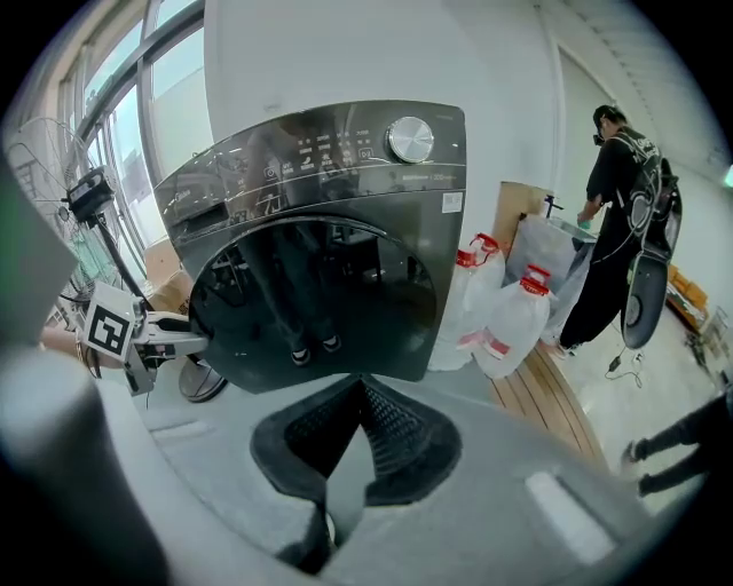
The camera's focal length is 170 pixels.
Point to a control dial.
(411,141)
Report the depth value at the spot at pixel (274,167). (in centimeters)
19.6
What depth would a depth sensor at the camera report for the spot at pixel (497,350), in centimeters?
60.9
